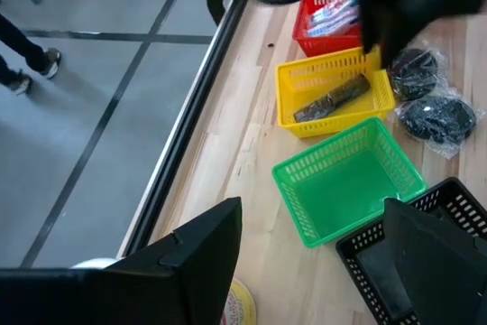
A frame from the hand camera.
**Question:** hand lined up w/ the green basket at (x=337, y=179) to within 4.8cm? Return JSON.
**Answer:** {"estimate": false}

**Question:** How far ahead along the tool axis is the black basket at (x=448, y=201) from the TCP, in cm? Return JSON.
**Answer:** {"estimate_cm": 21.5}

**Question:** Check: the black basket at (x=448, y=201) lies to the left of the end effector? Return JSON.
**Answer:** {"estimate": false}

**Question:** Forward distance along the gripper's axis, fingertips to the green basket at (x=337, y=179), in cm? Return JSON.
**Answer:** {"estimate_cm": 27.8}

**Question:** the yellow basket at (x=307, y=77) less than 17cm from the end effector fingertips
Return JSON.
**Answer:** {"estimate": false}

